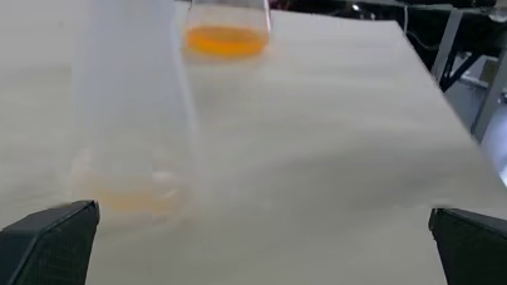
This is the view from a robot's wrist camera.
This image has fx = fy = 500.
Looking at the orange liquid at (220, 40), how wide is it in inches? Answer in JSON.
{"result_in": 1.3}
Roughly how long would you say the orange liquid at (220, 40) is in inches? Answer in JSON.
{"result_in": 3.5}
